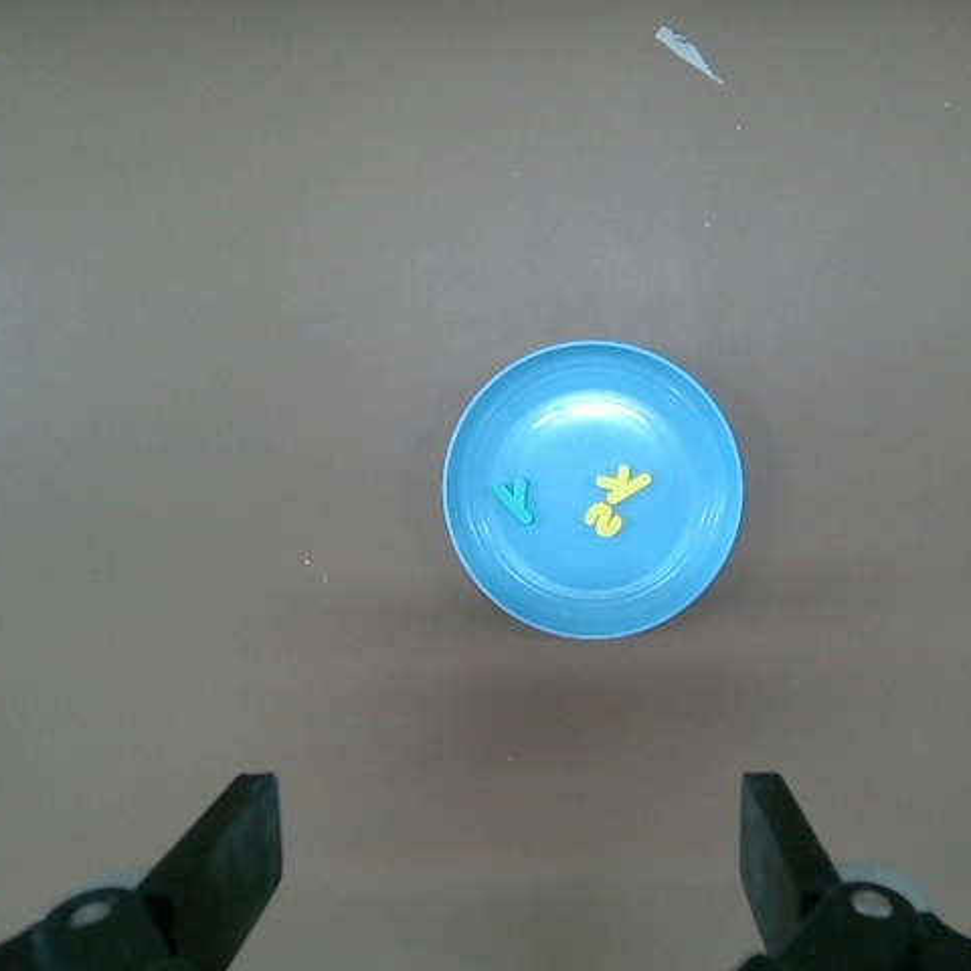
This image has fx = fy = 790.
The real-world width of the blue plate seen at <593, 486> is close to 0.196 metres.
